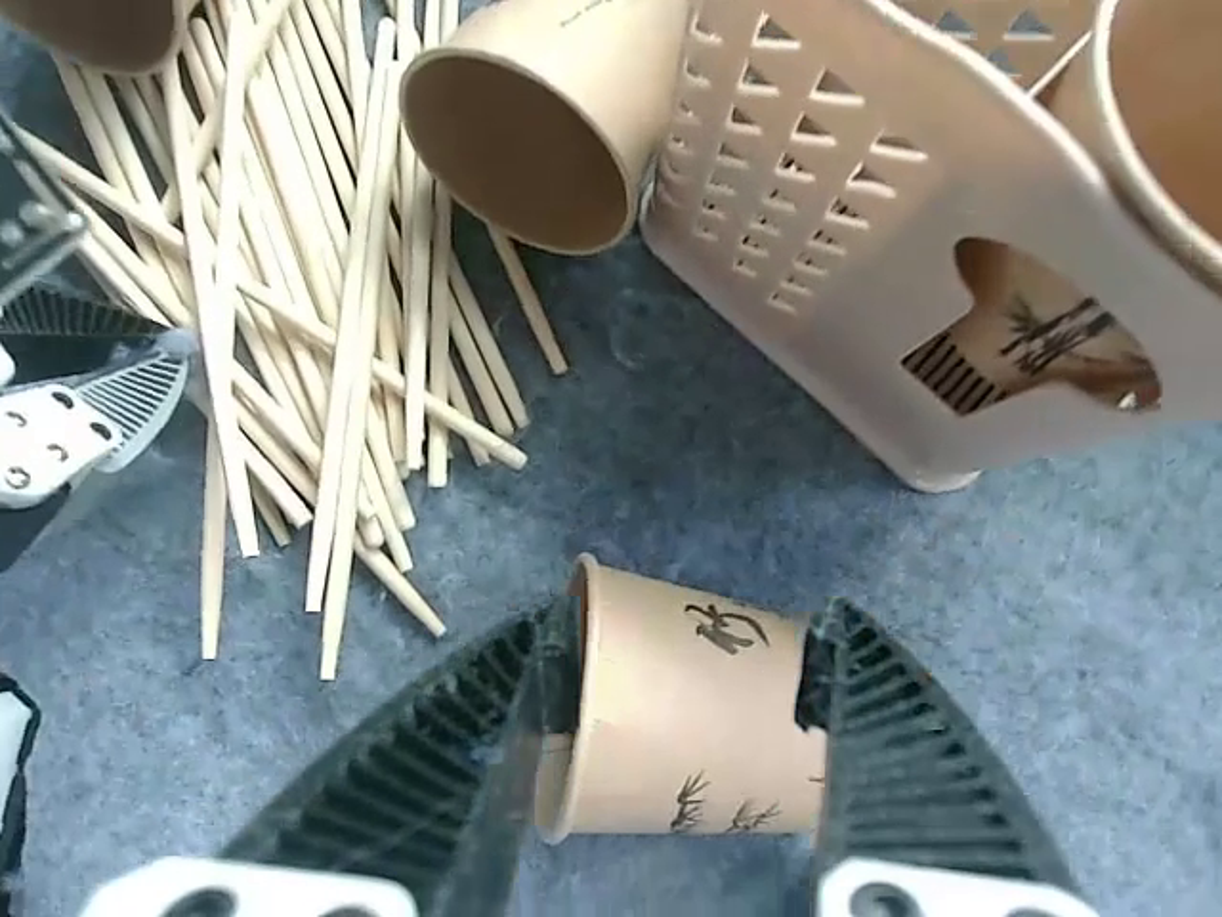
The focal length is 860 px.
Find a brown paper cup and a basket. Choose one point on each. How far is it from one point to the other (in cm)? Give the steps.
Brown paper cup: at (690, 744), depth: about 19.8 cm
Basket: at (850, 138), depth: about 16.8 cm
Gap in the image plane: about 13.1 cm
Depth gap = 19.8 - 16.8 = 3.0 cm
Distance = sqrt(gap in the image plane^2 + depth gap^2) = sqrt(13.1^2 + 3.0^2) = 13.4 cm
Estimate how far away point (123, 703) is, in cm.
25.0
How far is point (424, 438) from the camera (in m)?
0.270
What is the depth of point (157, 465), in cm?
26.2
